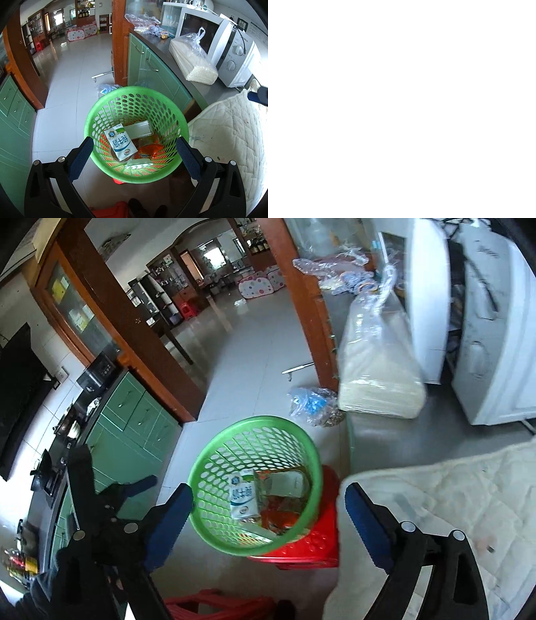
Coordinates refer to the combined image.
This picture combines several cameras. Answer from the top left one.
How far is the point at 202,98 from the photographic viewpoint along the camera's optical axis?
24.7 cm

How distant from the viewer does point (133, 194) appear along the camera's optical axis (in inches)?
25.27

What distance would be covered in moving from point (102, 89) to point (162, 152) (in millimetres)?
980

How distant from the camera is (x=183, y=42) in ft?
0.932

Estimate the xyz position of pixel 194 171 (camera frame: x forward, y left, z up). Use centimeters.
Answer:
(6.4, -4.9, -5.2)

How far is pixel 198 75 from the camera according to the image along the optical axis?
10.16 inches

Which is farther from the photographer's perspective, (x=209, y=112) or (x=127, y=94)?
(x=127, y=94)

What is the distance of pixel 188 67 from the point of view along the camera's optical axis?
0.869 feet

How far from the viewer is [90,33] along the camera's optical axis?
8.904ft

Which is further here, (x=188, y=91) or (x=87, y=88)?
(x=87, y=88)

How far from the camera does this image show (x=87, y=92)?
1.226 metres

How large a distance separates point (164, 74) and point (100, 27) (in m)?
4.095

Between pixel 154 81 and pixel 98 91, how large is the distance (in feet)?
2.822

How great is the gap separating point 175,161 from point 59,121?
47.84 inches

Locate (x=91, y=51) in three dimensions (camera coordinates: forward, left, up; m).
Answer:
(1.945, 0.997, 1.297)

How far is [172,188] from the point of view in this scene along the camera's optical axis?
26.45 inches

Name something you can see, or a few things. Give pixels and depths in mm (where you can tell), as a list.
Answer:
- green basket (182,117): 273 mm
- clear lid (138,163)
